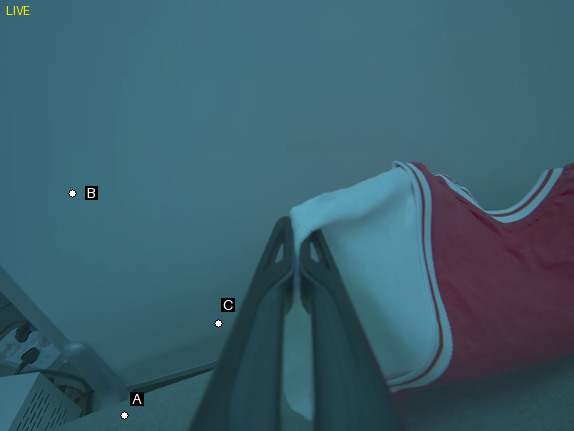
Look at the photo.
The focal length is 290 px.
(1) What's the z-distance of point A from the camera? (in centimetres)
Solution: Depth: 29.0 cm.
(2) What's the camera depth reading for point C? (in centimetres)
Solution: I'd estimate 52.5 cm.
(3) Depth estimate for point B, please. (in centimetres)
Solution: Approximately 34.7 cm.
